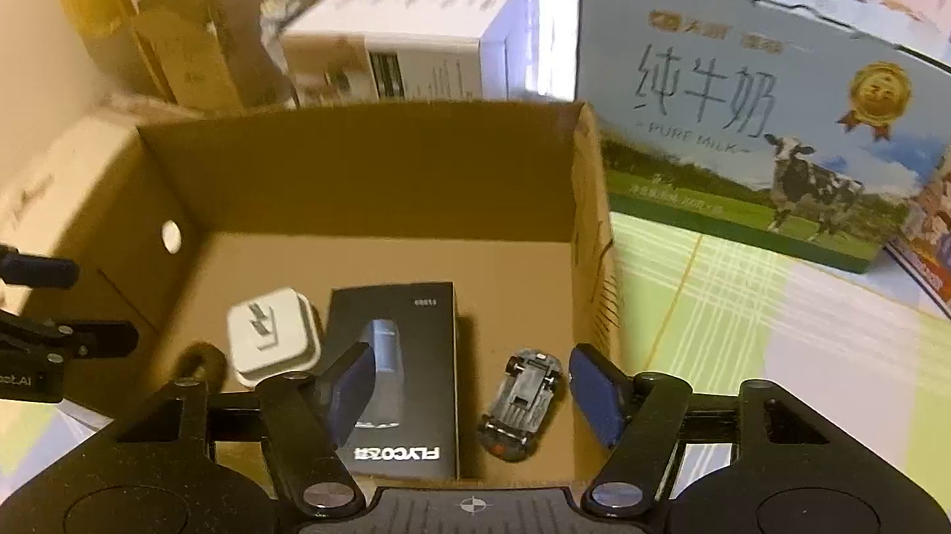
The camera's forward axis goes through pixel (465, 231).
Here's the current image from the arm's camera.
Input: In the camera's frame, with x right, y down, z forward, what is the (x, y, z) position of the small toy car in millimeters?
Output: 27, 93, 265
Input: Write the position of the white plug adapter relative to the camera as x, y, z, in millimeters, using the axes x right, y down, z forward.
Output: -129, 62, 293
